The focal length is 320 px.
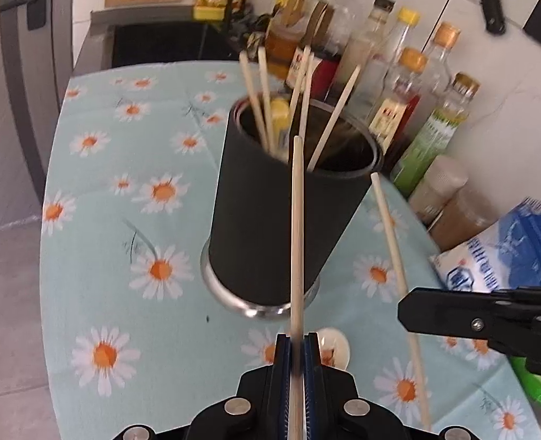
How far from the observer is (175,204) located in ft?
1.17

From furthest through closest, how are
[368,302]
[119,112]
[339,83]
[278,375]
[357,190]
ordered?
[339,83] > [119,112] > [368,302] > [357,190] > [278,375]

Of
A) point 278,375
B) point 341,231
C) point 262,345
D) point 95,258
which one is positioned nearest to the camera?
point 278,375

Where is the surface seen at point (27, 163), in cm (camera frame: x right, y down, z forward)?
(-101.1, -27.0, 106.3)

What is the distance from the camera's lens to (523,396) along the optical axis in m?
0.27

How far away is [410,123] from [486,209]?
0.574 feet

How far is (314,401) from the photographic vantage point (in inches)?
2.96

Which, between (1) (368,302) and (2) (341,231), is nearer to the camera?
(2) (341,231)

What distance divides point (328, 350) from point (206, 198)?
213 mm

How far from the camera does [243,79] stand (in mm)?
612

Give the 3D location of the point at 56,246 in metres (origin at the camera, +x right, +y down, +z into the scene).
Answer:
(-0.224, 0.019, 0.286)

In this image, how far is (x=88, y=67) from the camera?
0.57 metres

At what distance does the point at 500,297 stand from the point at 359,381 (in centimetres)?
18.2

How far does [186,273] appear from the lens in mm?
300

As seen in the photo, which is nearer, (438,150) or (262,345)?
(262,345)

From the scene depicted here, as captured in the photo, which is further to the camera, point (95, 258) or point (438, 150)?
point (438, 150)

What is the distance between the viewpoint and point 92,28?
2.513ft

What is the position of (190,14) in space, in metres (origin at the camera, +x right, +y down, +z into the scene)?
(-0.275, -0.683, 0.897)

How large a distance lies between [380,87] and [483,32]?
0.19 meters

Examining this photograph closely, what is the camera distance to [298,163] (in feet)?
0.48

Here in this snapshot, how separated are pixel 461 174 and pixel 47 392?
132.8cm

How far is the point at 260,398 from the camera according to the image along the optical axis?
0.08m

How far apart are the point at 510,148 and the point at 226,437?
450mm
